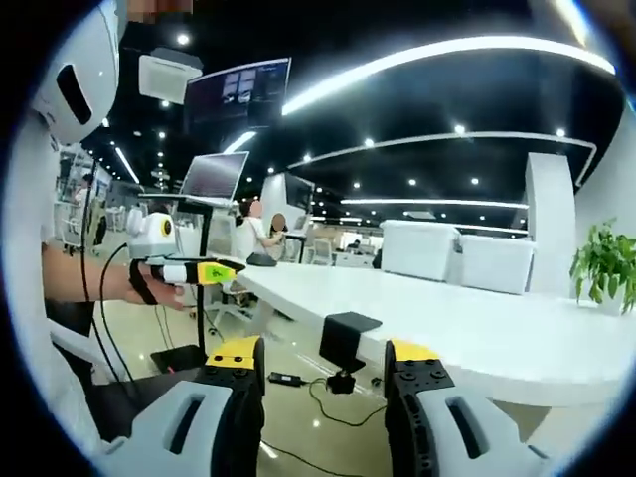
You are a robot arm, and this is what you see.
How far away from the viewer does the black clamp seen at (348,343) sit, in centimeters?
20.0 centimeters
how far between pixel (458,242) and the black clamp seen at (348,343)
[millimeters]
940 millimeters
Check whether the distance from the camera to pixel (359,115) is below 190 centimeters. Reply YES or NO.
NO
